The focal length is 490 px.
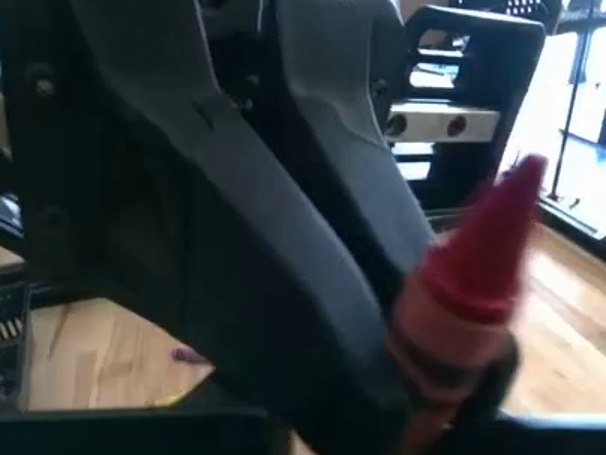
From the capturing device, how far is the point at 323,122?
0.08m

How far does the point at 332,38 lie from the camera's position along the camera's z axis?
92 millimetres

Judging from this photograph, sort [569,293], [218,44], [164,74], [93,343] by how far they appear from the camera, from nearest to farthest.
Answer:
[164,74]
[218,44]
[93,343]
[569,293]

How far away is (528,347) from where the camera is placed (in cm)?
40.3

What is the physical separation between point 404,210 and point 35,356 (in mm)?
451

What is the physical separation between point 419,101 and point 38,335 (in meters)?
0.44

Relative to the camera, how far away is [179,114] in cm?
6.6

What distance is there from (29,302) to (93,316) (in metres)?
0.06

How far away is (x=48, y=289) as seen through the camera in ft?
1.57

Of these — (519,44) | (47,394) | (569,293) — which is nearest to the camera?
(519,44)

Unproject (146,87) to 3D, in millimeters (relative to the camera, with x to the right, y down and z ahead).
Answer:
(-23, -20, 69)

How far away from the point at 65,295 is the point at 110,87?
481 millimetres

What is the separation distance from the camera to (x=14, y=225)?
44.0 centimetres

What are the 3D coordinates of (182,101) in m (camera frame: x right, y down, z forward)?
(-0.017, -0.018, 0.069)

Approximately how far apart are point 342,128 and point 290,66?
0.67 inches

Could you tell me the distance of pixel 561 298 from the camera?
45.8 cm

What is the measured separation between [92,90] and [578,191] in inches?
116.97

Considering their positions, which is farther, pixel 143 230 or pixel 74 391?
pixel 74 391

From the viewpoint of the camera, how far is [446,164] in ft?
0.51

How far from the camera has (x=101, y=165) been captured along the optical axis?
8.2cm

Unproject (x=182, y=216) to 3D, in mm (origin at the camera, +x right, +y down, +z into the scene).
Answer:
(-16, -1, 64)

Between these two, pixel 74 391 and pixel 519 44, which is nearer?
pixel 519 44

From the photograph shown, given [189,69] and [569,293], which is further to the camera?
[569,293]
